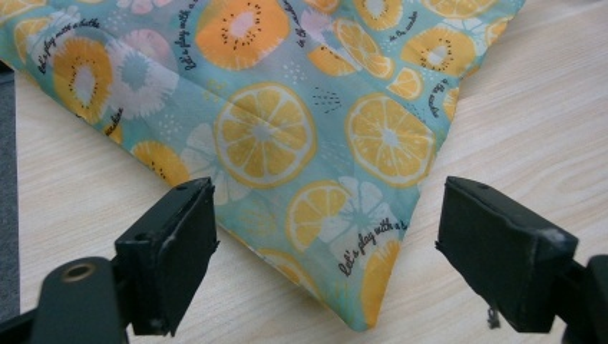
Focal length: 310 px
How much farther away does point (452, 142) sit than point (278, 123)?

4.7 cm

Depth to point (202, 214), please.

8.9 cm

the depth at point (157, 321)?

6.8 cm

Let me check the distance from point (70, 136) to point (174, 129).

10.6 cm

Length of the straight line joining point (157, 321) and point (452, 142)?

19.5 cm

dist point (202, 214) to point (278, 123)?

7.9 cm

